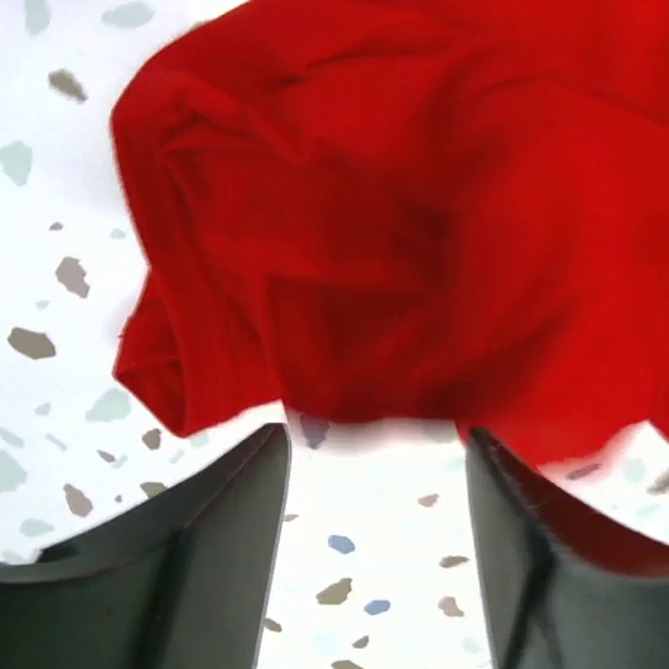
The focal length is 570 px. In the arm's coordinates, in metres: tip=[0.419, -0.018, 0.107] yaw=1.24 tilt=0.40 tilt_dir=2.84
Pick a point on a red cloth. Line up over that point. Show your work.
Red cloth: at (515, 233)
Where the gripper would land: (386, 315)
Gap right in the image ~ 0.046 m
Gap up in the image ~ 0.034 m
Image right, in the arm's axes = (cos(yaw), sin(yaw)) = (cos(1.24), sin(1.24)) = (0.325, 0.946)
Image up, in the arm's axes = (-sin(yaw), cos(yaw)) = (-0.946, 0.325)
Move = gap right * image right + gap up * image up = 0.046 * (0.325, 0.946) + 0.034 * (-0.946, 0.325) = (-0.017, 0.055) m
Target = tip + move = (0.419, -0.018) + (-0.017, 0.055) = (0.402, 0.037) m
Length of the move = sqrt((-0.017)**2 + 0.055**2) = 0.058 m
Lined up already (within 0.02 m)? 0.058 >= 0.02, so no
